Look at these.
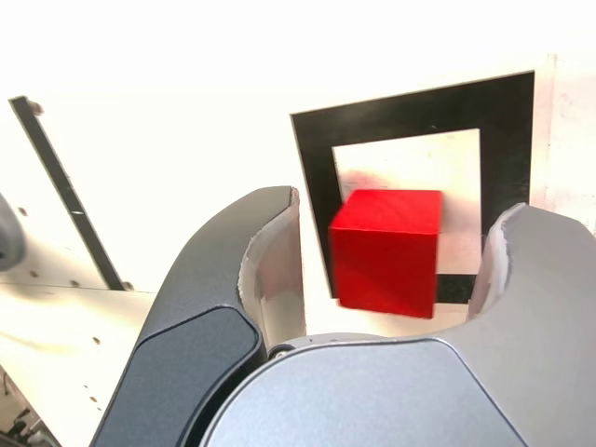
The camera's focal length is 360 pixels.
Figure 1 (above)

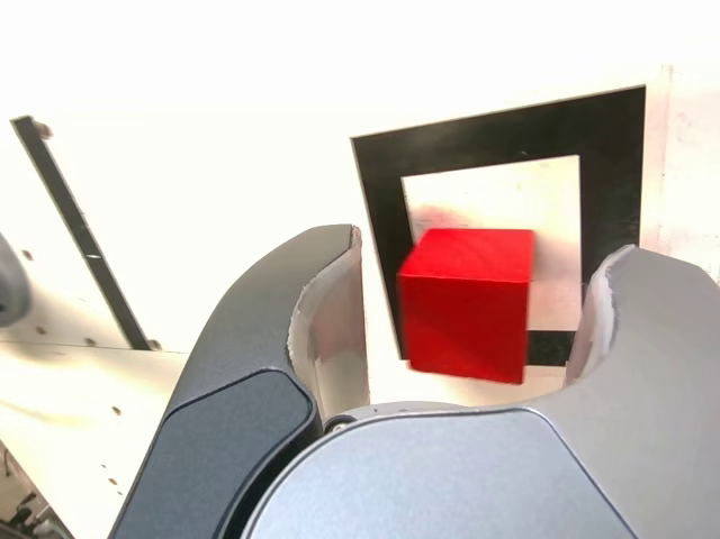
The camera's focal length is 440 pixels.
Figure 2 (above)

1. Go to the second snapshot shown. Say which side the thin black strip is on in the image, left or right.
left
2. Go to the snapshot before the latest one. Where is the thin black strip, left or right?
left
